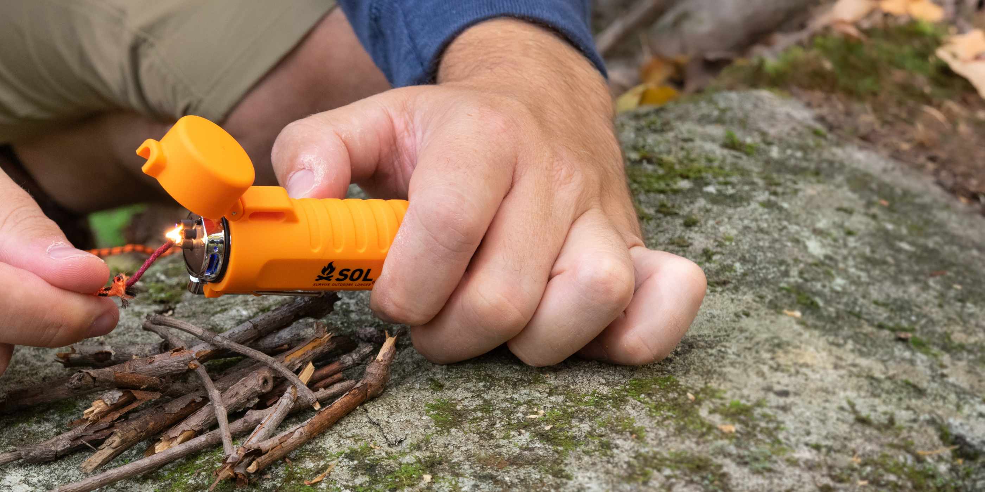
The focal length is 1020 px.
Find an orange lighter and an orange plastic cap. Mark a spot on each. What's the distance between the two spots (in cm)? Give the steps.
Orange lighter: pixel (263, 222), depth: about 34.2 cm
Orange plastic cap: pixel (199, 166), depth: about 31.5 cm
Difference across the image: about 2.1 cm
Depth difference = 34.2 - 31.5 = 2.7 cm
Total distance = sqrt(difference across the image^2 + depth difference^2) = sqrt(2.1^2 + 2.7^2) = 3.4 cm
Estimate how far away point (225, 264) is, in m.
0.34
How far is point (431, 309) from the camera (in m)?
0.36
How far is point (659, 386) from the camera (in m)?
0.37
